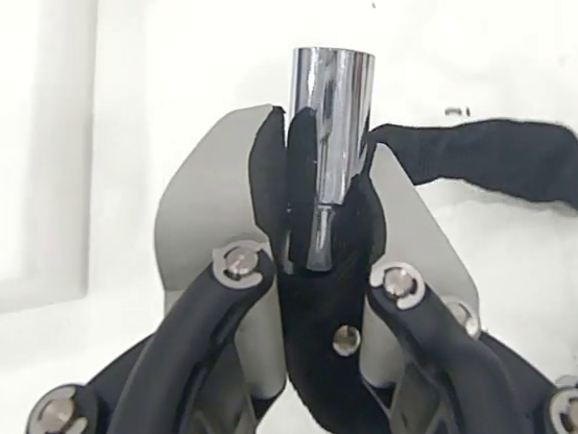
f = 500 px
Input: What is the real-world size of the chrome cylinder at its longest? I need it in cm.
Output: Roughly 5.1 cm
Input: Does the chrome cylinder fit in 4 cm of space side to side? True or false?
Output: True
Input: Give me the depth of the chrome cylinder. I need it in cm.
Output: Roughly 11.4 cm
